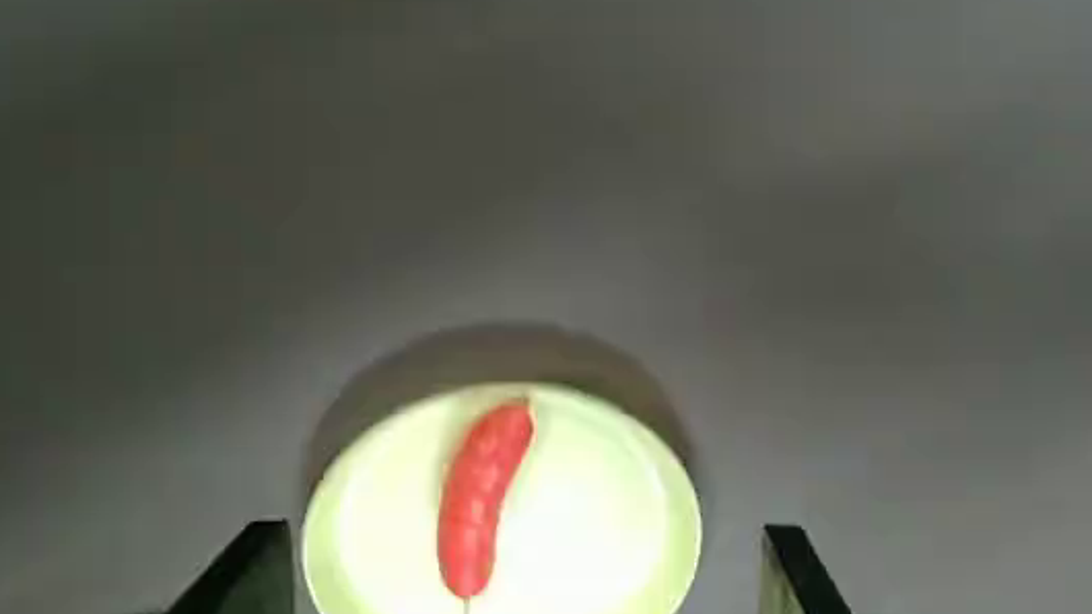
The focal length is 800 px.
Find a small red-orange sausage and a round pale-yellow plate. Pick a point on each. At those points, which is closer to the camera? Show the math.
Small red-orange sausage: pixel (483, 499), depth ≈ 37.1 cm
Round pale-yellow plate: pixel (612, 547), depth ≈ 40.8 cm
Depths: 37.1 < 40.8
Answer: small red-orange sausage
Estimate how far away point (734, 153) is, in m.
0.331
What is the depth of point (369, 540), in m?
0.392
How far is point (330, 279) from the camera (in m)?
0.328
